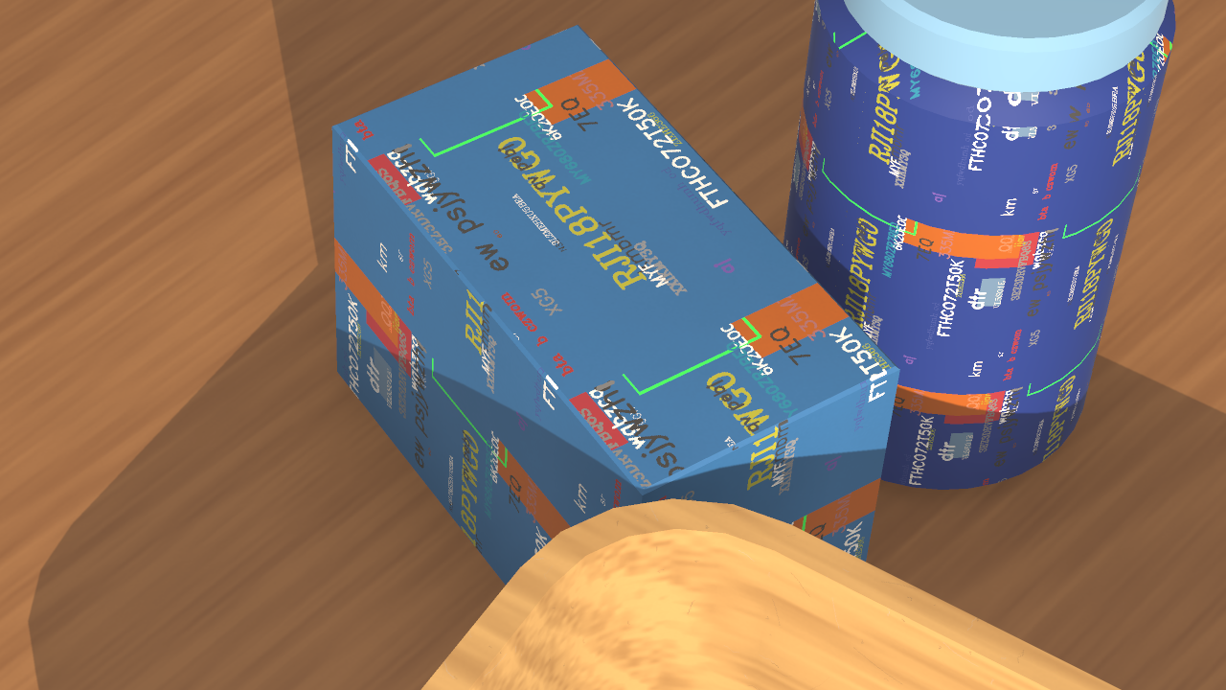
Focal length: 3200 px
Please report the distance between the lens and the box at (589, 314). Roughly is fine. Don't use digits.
Sixty-seven centimetres
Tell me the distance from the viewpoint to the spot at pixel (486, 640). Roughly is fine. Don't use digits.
Sixty-one centimetres
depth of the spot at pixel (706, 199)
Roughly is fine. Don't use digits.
Sixty-nine centimetres
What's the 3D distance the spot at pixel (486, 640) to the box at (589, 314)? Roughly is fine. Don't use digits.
Nine centimetres
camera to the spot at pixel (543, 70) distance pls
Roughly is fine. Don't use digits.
Seventy-one centimetres
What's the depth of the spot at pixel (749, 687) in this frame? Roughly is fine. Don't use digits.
Sixty-six centimetres
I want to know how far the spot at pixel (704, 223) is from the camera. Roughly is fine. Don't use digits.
Sixty-eight centimetres
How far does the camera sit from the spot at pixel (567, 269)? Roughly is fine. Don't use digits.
Sixty-seven centimetres
